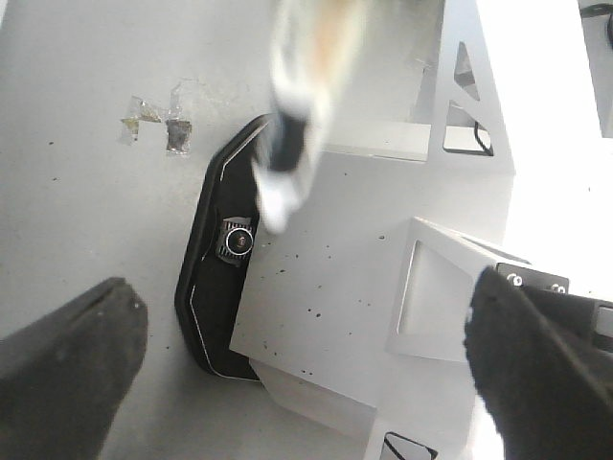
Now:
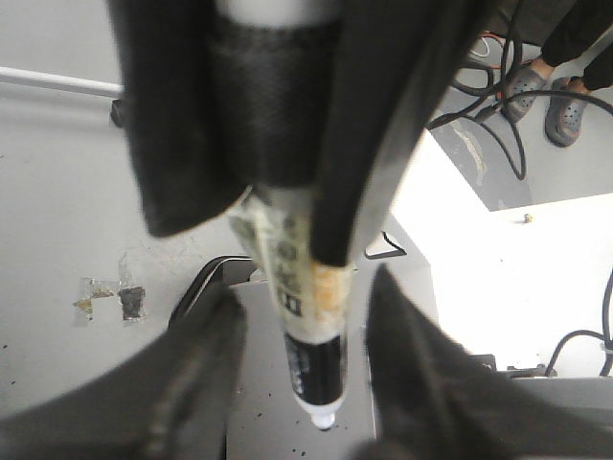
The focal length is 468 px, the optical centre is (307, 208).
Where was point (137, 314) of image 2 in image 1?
[180, 148]
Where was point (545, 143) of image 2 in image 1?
out of view
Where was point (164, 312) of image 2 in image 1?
[206, 153]
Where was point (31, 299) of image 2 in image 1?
[81, 103]
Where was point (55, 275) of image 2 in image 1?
[107, 86]
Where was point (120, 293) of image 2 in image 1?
[167, 122]
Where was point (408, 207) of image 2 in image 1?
[521, 103]
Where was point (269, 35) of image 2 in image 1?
moved
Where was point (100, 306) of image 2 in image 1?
[146, 129]
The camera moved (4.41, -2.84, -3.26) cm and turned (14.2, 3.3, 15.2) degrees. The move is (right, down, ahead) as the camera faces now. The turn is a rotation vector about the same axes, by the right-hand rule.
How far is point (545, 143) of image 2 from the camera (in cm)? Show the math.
Match in image 1: out of view, so can't triangulate
Depth ≈ 159.8 cm
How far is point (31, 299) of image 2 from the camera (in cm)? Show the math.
Match in image 1: (81, 103)
Lens distortion: small
Without the rotation = (81, 103) rotated by (-14.2, -3.3, -15.2) degrees = (44, 286)
Disparity in x = 44 - 31 = 13 px
Pixels from centre = 44 - 307 = -263 px
Depth = (focal length · move right - pixels from centre · move ahead) / disparity = (468 · 4.41 - (-263) · (-3.26)) / 13 = (2063.88 - 857.38) / 13 = 1206.5 / 13 = 92.8 cm
